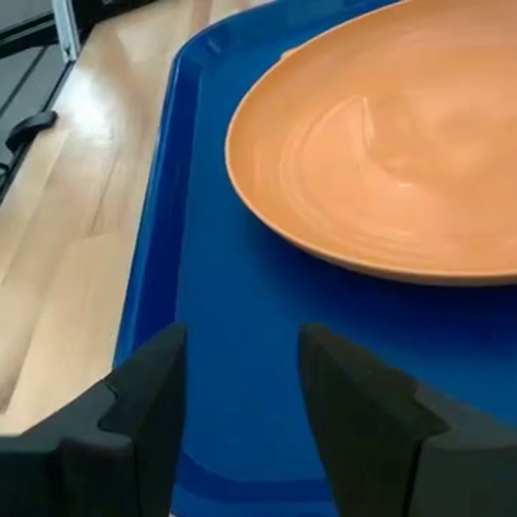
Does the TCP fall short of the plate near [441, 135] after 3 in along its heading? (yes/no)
yes

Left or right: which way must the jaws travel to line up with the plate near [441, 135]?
right

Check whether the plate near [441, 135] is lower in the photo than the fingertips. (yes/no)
no

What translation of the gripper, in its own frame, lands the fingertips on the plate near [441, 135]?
4.9 in right, then 1.2 in up, then 6.7 in forward

